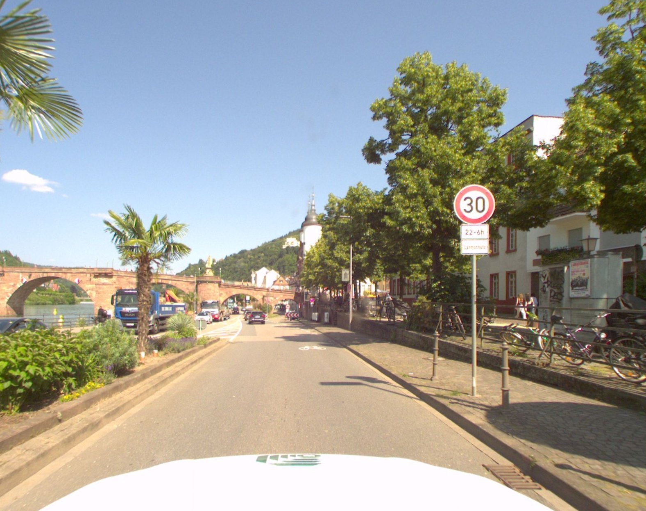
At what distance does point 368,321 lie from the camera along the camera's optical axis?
20809mm

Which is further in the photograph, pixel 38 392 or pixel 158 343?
pixel 158 343

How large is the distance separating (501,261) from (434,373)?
30007 mm

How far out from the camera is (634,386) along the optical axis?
19.3 ft

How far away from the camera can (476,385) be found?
682 centimetres

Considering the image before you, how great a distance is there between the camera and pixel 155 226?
981cm

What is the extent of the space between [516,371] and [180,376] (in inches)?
276

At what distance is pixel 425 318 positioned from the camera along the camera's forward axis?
45.8 ft

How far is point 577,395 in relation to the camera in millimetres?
6118

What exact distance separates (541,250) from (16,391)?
97.9 ft

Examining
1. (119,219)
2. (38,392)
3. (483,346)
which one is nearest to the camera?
(38,392)

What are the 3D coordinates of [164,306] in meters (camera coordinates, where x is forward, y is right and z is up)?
(27.91, -11.69, -3.72)

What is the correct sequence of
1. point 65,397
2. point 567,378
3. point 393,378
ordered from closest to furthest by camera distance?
point 65,397 → point 567,378 → point 393,378

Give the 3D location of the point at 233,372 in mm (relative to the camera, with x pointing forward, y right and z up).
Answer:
(8922, -2127, -2722)

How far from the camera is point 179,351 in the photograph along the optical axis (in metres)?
10.9

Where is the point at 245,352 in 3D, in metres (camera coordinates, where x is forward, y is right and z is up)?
(13.01, -2.68, -3.26)

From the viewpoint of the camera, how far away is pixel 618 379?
21.0ft

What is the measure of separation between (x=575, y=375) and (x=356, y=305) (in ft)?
70.4

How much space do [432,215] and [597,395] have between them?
7.66 metres

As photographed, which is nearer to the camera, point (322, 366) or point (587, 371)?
point (587, 371)

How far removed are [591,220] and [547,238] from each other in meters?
15.6

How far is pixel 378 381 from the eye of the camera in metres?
7.87

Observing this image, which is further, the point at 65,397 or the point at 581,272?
the point at 581,272
